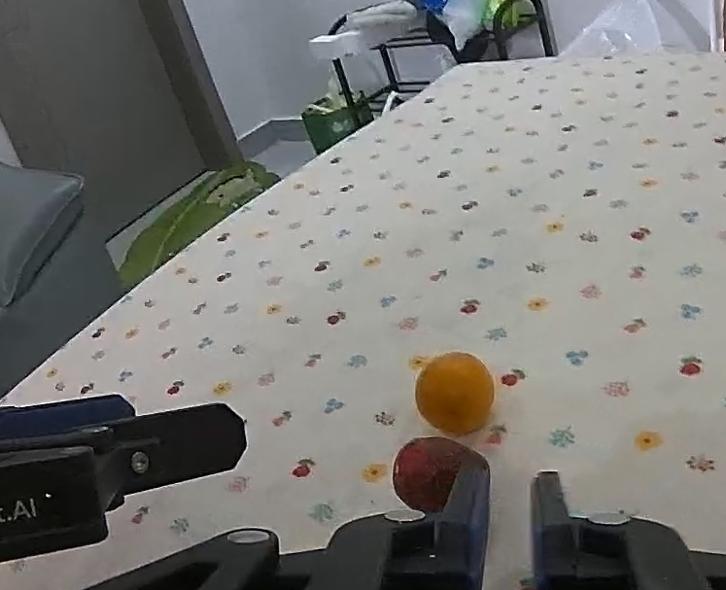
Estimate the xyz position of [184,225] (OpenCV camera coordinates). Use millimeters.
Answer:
(-643, -243, 2536)

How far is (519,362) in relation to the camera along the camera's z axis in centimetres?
23.4

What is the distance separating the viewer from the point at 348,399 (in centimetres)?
24.9

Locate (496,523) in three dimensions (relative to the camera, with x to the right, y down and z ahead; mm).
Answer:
(34, 61, 184)

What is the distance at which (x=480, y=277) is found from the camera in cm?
28.2

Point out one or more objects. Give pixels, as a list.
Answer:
- dark red fruit (429, 471)

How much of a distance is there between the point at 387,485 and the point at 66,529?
0.10m

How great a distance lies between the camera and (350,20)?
194.6 centimetres

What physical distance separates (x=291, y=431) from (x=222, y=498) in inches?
1.33

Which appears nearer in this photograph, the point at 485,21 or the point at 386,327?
the point at 386,327

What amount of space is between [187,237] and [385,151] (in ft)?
6.92

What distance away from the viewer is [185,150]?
284.9 cm

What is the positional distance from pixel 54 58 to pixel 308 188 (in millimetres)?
2391

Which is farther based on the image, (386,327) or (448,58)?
(448,58)

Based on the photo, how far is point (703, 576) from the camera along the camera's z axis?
76mm

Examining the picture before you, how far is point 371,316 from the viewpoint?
0.29 meters

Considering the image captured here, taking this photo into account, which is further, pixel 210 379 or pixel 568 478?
pixel 210 379

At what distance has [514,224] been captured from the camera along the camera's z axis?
30.6 centimetres
